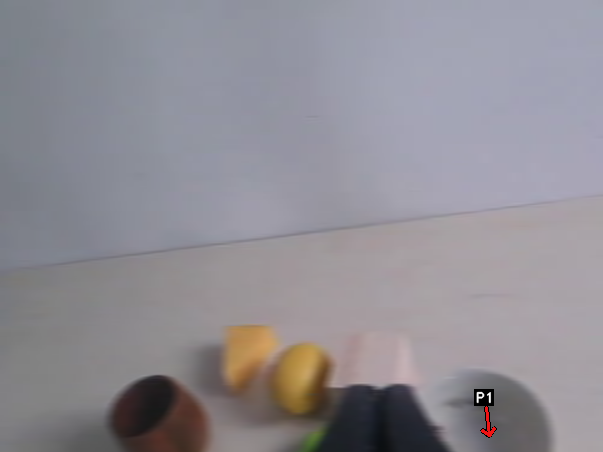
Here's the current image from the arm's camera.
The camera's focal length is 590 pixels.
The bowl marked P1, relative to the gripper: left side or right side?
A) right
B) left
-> A
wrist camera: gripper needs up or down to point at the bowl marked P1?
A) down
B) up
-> A
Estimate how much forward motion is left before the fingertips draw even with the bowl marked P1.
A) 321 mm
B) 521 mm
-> A
